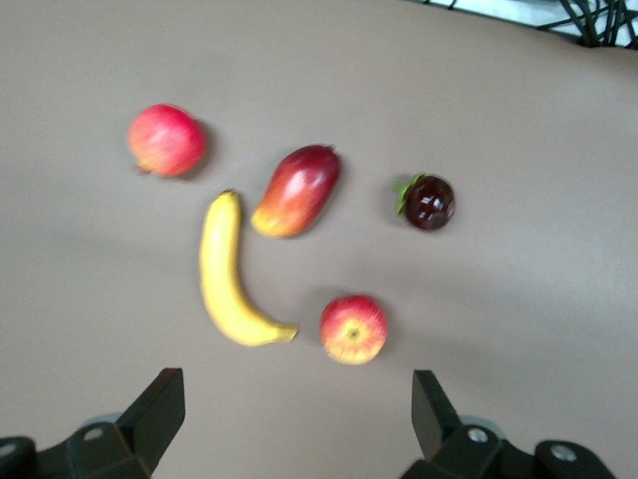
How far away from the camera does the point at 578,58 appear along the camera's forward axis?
17.26 inches

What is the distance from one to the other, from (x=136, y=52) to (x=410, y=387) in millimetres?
532

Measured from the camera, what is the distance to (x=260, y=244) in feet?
1.557

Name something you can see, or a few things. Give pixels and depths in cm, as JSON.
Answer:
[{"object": "mango", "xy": [296, 190], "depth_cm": 41.5}, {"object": "banana", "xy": [228, 275], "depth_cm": 44.7}]

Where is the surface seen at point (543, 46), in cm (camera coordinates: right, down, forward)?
(25.5, -22.7, 44.0)

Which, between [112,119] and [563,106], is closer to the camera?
[563,106]

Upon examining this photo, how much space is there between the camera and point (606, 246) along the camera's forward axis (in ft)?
1.467

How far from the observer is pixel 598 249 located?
1.469ft

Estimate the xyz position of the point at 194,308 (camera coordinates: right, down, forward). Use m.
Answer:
(-0.159, 0.081, 0.483)

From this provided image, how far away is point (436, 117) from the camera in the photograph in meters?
0.453

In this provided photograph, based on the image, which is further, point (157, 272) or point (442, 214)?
point (157, 272)

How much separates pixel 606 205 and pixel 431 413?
449mm

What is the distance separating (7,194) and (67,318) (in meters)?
0.178

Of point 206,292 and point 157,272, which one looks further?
point 157,272

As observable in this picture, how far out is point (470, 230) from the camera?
45.7 centimetres

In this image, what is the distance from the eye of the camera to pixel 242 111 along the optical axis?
1.537 ft

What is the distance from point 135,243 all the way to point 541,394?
53.0 cm

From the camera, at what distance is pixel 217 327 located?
0.482 metres
